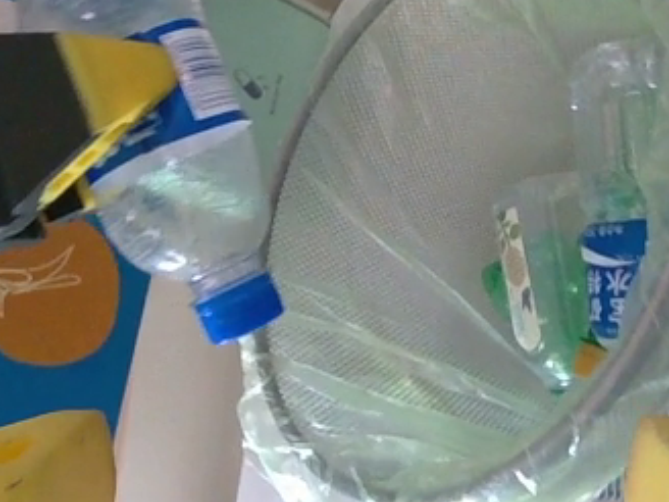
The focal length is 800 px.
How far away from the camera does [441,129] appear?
474mm

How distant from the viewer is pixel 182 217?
28.0 cm

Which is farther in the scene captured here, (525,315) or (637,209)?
(525,315)

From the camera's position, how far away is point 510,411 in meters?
0.467

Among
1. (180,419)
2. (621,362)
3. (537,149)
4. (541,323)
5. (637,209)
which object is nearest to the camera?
(621,362)

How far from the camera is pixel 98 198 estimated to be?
0.284 m

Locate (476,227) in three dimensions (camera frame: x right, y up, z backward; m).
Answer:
(0.090, 0.016, -0.510)

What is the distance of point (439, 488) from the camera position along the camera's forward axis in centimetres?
28.9

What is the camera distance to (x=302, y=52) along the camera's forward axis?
36.81 inches

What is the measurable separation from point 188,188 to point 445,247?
0.831 feet

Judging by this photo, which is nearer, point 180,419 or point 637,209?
point 637,209

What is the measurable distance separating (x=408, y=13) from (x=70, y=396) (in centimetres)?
62.9

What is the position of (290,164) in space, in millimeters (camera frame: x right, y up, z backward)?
(-24, 49, -449)

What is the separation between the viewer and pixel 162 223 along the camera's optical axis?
11.06 inches

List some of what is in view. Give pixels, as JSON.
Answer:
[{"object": "clear bottle", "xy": [178, 166]}]

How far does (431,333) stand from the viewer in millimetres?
477

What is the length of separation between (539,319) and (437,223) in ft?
0.326
